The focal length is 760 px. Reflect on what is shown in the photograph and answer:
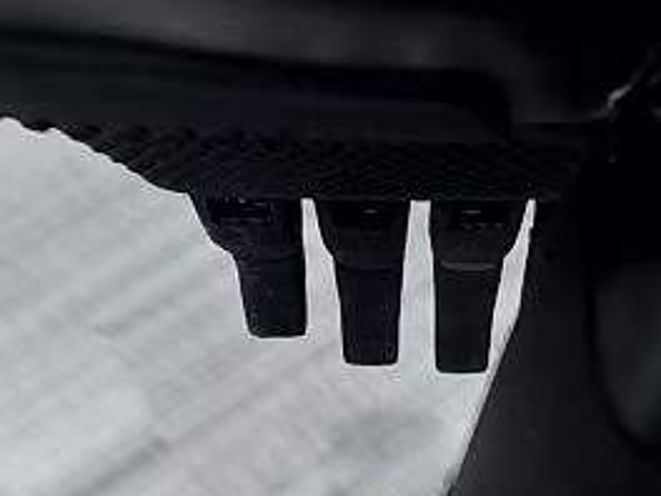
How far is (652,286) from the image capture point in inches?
2.28

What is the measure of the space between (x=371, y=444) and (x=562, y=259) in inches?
18.83

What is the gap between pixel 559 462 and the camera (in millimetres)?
66

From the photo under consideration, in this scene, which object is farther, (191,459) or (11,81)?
(191,459)

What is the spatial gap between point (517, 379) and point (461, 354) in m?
0.086

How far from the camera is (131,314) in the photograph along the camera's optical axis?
567 millimetres

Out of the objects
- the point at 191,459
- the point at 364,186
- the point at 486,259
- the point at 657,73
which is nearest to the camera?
the point at 657,73

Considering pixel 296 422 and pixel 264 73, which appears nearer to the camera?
pixel 264 73

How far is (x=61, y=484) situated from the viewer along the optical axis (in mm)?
537

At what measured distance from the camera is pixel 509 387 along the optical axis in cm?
7.3

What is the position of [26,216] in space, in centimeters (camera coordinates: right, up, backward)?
(-21.7, 2.0, -59.5)

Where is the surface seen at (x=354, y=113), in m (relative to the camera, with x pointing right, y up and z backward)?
(0.002, 0.011, -0.063)

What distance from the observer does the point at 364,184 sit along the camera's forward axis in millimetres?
77

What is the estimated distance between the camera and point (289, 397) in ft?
1.772

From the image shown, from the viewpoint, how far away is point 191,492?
52.7 cm

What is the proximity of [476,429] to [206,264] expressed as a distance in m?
0.503

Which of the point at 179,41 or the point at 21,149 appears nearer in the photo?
the point at 179,41

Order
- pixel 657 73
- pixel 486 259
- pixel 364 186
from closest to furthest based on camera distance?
pixel 657 73 → pixel 364 186 → pixel 486 259

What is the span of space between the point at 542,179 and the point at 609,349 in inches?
0.70

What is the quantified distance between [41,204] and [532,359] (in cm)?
57.5

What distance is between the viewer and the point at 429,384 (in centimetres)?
53.3

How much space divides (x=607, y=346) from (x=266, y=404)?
1.619 ft

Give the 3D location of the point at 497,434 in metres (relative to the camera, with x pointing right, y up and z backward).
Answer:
(0.017, -0.019, -0.075)
